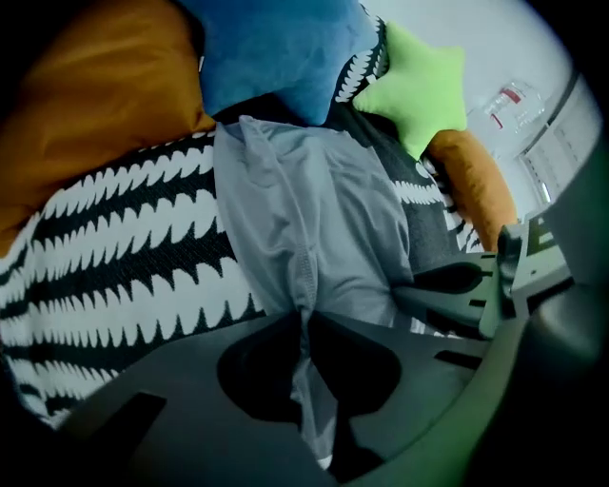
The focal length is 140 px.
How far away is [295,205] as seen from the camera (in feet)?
0.42

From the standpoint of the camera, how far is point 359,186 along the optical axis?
0.534 feet

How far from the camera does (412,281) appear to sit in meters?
0.14

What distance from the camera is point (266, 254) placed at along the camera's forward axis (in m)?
0.12

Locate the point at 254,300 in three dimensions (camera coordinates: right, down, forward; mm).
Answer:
(-40, 49, 112)

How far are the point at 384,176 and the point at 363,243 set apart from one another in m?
0.12

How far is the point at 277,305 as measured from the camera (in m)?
0.11

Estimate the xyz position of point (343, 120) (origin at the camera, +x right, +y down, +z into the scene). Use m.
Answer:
(0.084, -0.255, 0.244)

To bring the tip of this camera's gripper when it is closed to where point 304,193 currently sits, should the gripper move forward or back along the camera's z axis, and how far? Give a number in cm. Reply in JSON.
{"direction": "forward", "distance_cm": 2.4}

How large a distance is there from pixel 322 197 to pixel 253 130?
11.4 centimetres

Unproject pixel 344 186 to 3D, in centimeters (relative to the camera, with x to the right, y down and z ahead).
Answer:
(4.9, -6.4, 15.8)

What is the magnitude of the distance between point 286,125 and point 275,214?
5.73 inches

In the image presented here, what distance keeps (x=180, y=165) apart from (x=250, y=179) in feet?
0.27

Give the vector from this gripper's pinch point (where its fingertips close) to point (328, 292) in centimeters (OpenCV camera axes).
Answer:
(1.6, -0.7, 1.7)

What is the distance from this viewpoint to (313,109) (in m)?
0.19

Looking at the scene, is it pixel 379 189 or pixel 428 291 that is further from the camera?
pixel 379 189

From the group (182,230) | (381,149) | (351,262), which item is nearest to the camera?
(182,230)

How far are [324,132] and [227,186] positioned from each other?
0.565 feet

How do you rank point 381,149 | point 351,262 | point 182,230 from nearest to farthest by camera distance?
point 182,230, point 351,262, point 381,149

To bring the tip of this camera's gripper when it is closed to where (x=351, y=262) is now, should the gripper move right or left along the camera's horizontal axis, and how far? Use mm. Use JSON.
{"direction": "right", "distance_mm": 40}

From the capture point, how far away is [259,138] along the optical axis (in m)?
0.14

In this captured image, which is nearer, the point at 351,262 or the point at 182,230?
the point at 182,230

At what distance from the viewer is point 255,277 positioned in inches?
4.52

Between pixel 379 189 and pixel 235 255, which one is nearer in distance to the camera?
pixel 235 255

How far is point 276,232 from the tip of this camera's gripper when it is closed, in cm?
7.0

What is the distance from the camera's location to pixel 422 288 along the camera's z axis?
0.12 meters

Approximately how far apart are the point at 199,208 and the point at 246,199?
4.4 cm
